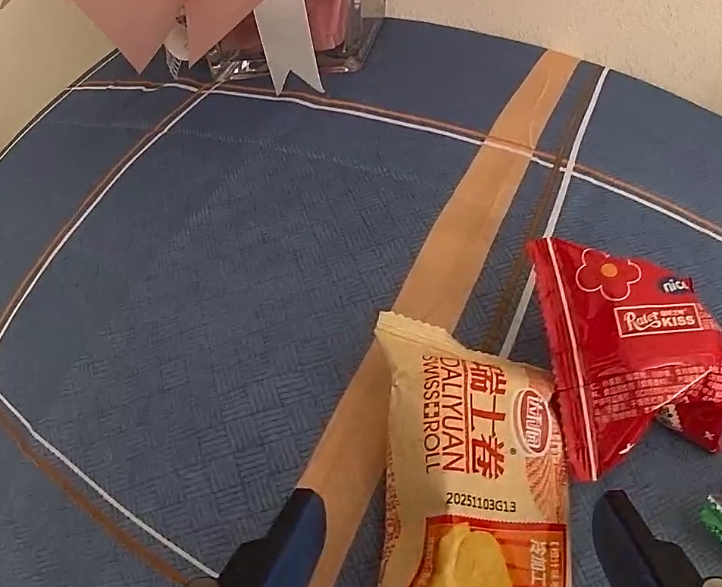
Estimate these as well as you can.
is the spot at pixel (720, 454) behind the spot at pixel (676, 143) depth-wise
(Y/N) N.
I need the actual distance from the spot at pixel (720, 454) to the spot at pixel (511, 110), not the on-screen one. 208 millimeters.
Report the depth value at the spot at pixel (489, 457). 109 millimeters.
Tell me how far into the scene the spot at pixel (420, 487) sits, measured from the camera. 105 millimeters.
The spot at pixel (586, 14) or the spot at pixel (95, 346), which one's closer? The spot at pixel (95, 346).
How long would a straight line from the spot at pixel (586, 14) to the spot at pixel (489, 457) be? 318 millimeters.
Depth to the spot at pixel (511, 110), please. 244 millimeters.
